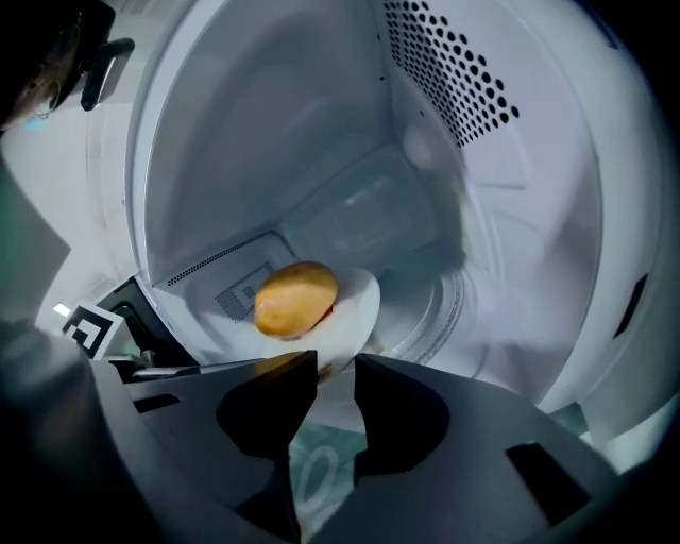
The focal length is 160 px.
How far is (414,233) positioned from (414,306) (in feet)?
0.54

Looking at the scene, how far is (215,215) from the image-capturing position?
0.15m

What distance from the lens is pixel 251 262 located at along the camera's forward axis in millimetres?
288

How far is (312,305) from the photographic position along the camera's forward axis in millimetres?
142

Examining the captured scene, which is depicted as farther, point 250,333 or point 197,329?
point 250,333

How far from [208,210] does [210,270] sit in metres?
0.11

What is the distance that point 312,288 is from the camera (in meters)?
0.14

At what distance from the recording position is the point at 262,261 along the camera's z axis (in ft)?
1.03

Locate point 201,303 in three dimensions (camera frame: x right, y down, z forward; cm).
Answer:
(-19.3, 4.3, 18.4)

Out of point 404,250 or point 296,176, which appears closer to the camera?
point 296,176

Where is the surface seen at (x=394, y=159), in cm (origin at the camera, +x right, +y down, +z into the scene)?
(8.8, -17.9, 21.6)

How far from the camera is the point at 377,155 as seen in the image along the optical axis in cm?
21.8

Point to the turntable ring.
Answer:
(457,307)

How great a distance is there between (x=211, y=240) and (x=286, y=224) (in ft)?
0.55

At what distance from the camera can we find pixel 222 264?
229mm

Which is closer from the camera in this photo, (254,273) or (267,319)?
(267,319)

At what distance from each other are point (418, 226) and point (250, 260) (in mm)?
313

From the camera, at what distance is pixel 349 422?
0.354 ft
